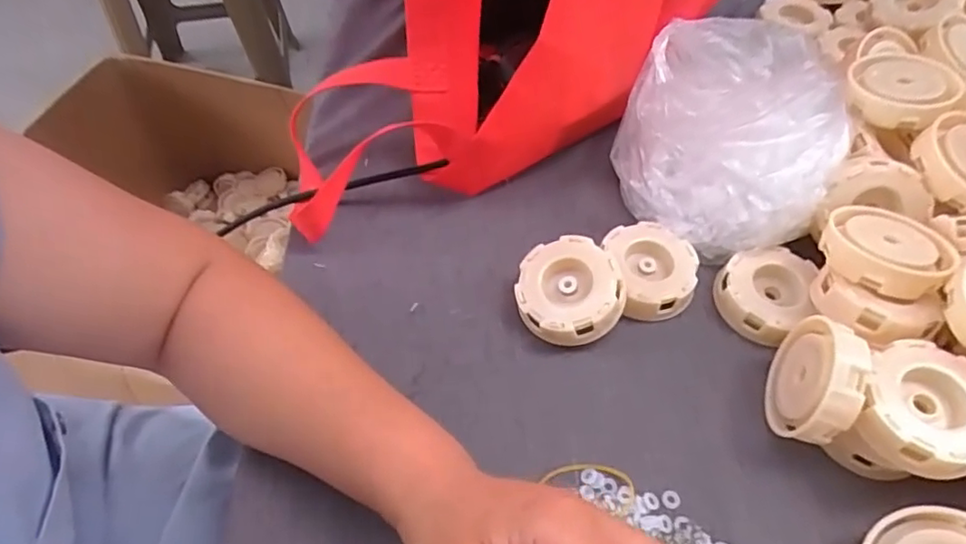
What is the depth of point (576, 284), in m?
0.36
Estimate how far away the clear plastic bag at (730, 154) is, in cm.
41.1
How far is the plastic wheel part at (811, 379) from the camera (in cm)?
33.0
